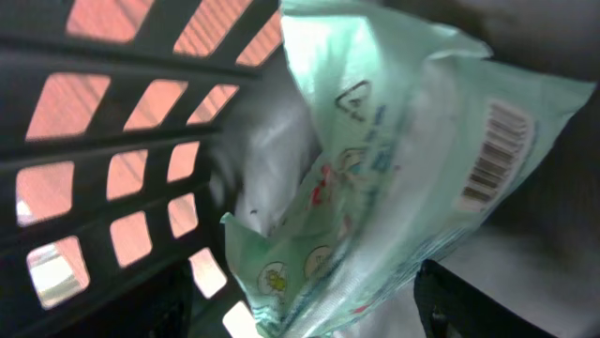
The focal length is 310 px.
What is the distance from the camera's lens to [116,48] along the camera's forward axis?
0.217 ft

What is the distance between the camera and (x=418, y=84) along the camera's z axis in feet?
0.232

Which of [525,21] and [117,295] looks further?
[117,295]

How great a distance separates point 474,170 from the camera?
2.95 inches

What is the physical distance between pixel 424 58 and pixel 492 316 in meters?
0.058

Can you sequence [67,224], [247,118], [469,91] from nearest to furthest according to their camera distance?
[469,91]
[67,224]
[247,118]

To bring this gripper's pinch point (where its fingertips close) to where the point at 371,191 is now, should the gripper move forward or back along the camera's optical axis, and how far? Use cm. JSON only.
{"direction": "back", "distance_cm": 1.8}

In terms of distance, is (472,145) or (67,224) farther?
(67,224)

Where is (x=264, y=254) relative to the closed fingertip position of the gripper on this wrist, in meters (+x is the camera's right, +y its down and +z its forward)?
(-0.011, -0.007, 0.001)

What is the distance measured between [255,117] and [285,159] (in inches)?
0.82

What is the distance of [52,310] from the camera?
0.090 metres

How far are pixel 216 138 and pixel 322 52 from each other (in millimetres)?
66

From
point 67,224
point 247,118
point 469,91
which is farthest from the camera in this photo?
point 247,118

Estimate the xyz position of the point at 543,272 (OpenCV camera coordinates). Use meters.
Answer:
(0.079, 0.034, 0.099)

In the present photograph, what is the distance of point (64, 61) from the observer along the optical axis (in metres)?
0.061

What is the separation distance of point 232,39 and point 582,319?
0.457 ft

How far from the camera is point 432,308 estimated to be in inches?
3.30

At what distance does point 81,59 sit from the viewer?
0.063 metres

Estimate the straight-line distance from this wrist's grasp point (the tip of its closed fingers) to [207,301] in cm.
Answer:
5.5

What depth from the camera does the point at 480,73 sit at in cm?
7.4

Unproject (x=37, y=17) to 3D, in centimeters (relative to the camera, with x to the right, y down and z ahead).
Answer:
(-4.5, -2.6, 5.2)

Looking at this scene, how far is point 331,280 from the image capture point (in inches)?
3.25

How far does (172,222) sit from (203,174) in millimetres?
24

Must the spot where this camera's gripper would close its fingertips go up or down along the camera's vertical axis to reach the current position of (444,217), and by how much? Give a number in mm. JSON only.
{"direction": "up", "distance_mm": 21}

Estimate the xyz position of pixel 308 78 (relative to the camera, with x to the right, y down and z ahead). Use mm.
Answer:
(2, -25, 82)

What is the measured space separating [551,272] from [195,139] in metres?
0.133
